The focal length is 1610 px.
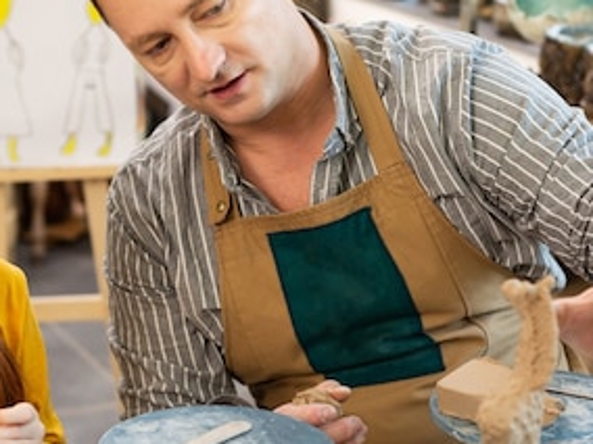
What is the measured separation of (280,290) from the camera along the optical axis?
1.92m

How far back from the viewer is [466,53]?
1968mm

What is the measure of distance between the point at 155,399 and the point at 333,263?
272 mm

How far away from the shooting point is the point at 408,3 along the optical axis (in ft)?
14.9

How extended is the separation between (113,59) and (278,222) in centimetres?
171

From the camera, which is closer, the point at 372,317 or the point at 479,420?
the point at 479,420

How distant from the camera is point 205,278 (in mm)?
1939

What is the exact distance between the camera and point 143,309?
2.01 metres

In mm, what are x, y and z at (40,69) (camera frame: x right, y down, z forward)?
(-560, -334, 3512)

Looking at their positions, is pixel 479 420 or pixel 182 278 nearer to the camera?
pixel 479 420

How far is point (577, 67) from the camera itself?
2.97 meters

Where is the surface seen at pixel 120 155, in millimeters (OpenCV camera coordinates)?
(-392, -148, 3559)

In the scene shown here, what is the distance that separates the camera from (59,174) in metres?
3.53

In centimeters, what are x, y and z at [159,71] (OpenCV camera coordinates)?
(-15, -17, 181)

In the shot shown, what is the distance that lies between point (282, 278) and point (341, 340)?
0.10m

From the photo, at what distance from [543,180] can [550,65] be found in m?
1.23

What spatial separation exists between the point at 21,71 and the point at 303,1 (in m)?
1.40

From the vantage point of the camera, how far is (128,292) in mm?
2021

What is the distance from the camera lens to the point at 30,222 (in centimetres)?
547

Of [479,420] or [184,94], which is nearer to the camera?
[479,420]

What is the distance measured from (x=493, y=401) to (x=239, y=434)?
0.91 feet
